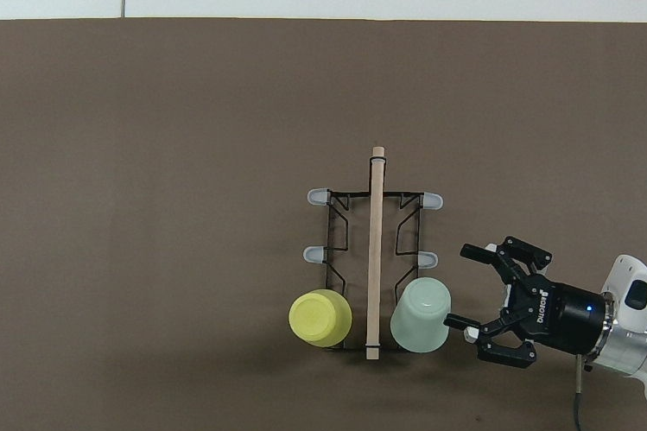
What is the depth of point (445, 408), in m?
0.839
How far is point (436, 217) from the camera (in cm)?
86.7
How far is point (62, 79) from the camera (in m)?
0.887
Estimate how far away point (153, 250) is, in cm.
86.2
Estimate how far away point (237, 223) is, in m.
0.869
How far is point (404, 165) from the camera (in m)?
0.876
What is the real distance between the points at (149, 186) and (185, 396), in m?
0.311
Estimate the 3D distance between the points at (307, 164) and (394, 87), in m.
0.174
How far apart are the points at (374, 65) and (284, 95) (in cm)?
14.3
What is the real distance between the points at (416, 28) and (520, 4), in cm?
16.6
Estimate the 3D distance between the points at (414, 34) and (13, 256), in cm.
67.3
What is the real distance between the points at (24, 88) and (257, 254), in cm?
43.5
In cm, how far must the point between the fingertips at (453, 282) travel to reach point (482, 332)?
6.8
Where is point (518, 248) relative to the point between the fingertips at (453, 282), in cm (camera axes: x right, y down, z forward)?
7.8, -4.0, 1.6
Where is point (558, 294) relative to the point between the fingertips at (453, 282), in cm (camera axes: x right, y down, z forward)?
11.2, 1.3, -2.3
